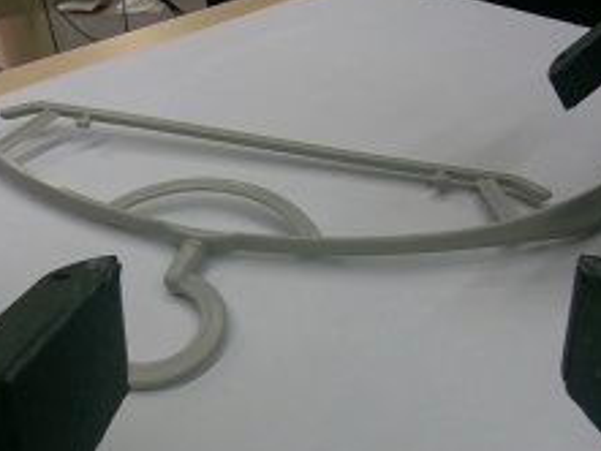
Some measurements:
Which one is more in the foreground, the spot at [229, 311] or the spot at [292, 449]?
The spot at [292, 449] is nearer the lens.
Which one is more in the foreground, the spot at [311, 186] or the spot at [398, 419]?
The spot at [398, 419] is nearer the lens.
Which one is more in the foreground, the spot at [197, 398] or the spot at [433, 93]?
The spot at [197, 398] is nearer the lens.
